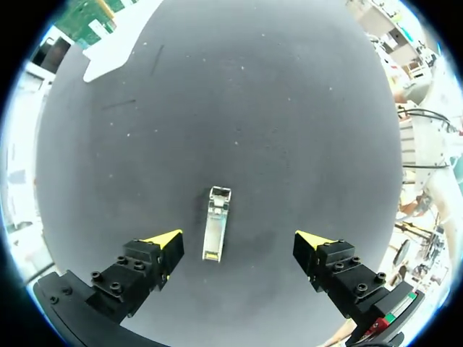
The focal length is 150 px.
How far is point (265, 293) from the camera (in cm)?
11.6
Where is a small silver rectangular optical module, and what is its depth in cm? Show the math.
Location: (215, 231)
Edge pixels: (206, 222), (226, 225)
Size in pixels = sqrt((226 - 206)^2 + (225 - 222)^2) = 20 px
Actual size: about 1.4 cm
Distance = focal length * actual size / size in pixels = 150 * 1.4 / 20 = 10.5 cm
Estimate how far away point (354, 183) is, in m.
0.113
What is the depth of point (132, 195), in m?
0.104
